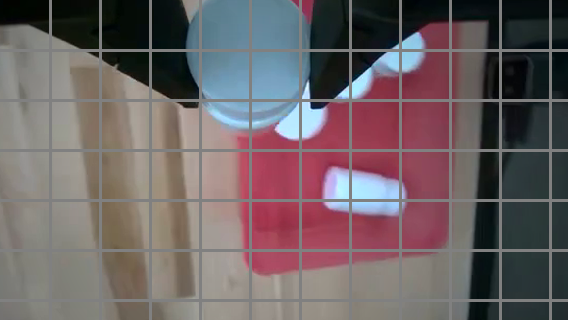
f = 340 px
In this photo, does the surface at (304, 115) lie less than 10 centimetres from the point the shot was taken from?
No.

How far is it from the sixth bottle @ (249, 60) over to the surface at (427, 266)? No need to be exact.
About 38 centimetres.

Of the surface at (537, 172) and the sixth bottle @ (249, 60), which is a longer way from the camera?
The surface at (537, 172).

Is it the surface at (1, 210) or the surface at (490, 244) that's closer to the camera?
The surface at (1, 210).

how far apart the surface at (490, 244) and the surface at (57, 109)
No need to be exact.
About 48 centimetres.

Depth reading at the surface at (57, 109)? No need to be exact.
About 29 centimetres.

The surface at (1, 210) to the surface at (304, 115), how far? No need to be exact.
About 28 centimetres.

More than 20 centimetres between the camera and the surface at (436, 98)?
Yes.

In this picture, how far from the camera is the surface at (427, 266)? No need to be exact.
About 39 centimetres.

